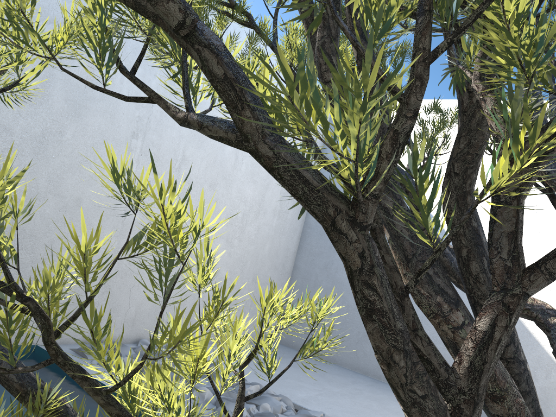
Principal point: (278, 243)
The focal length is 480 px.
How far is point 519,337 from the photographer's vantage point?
3.94 metres

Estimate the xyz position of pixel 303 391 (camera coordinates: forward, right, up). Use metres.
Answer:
(3.46, 0.19, -1.07)

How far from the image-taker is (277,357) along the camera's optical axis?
4.44 m

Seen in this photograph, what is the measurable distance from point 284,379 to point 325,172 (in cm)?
242

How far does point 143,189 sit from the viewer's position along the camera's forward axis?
0.96 ft

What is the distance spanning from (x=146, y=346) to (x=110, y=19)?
3.38 meters

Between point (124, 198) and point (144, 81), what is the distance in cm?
330

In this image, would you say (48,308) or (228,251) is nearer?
(48,308)

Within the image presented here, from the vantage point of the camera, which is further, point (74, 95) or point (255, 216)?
point (255, 216)

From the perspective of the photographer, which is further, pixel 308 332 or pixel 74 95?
pixel 308 332

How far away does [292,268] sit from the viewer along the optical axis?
524 cm

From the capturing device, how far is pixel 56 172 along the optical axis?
9.58 feet

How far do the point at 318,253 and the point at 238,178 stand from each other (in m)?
1.34

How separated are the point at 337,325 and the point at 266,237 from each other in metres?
1.15

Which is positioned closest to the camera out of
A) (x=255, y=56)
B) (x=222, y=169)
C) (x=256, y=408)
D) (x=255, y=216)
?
(x=255, y=56)

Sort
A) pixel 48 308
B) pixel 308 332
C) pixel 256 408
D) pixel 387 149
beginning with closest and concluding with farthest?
1. pixel 387 149
2. pixel 48 308
3. pixel 256 408
4. pixel 308 332

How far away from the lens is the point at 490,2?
0.18 metres

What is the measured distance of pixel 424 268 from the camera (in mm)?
235

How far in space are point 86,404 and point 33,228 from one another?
44.5 inches

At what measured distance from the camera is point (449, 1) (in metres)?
0.35

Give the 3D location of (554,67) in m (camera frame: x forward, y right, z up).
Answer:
(0.22, 0.13, 0.08)

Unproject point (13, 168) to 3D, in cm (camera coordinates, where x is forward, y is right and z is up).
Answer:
(271, -149, 43)

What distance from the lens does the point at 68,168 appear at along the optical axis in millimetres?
2974
